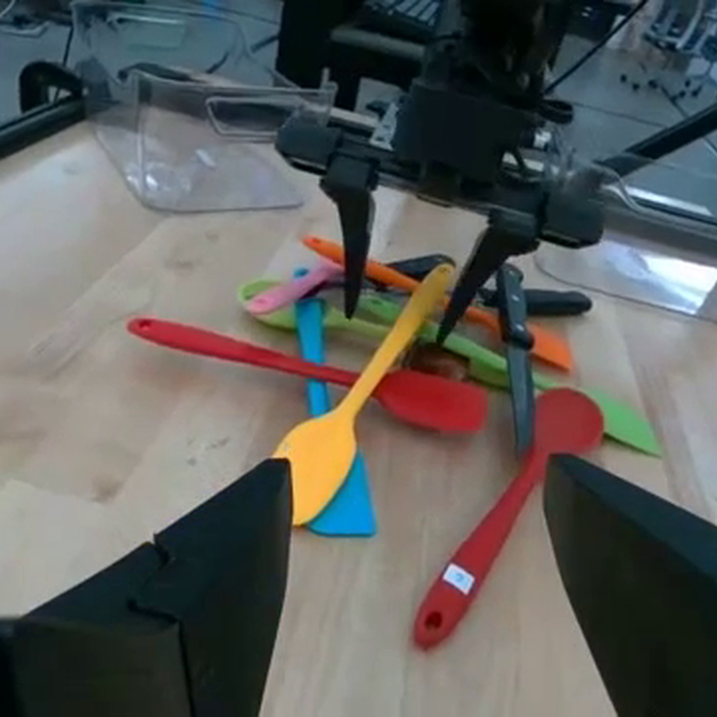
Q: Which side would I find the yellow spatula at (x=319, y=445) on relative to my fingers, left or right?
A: left
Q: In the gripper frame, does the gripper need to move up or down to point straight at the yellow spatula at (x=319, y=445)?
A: down
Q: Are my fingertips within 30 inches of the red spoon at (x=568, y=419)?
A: yes
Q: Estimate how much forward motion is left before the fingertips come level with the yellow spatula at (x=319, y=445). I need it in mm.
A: 194 millimetres
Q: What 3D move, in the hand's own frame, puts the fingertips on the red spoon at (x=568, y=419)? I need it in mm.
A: 114 millimetres right, then 103 millimetres down, then 247 millimetres forward
